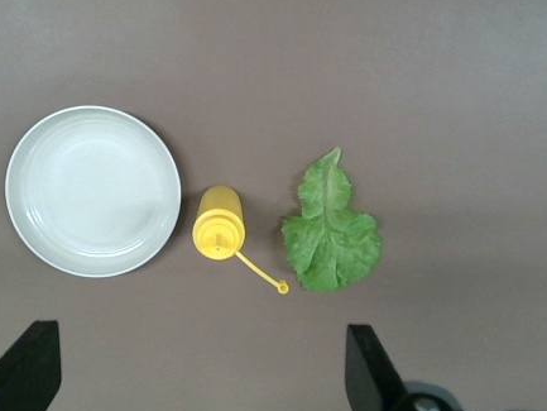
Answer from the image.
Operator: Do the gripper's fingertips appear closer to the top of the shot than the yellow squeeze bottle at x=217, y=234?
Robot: no
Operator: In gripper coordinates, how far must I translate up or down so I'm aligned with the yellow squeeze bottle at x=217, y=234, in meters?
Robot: down: 0.040m
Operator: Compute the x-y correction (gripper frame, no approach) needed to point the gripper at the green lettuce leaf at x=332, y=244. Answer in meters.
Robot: right: 0.126m, down: 0.092m
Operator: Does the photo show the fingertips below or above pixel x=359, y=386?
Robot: above
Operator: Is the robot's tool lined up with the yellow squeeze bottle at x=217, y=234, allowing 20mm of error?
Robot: no
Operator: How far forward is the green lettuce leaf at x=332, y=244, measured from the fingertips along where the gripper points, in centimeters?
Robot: approximately 40.9cm
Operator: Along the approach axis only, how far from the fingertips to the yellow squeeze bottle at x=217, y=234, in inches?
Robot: approximately 10.6in
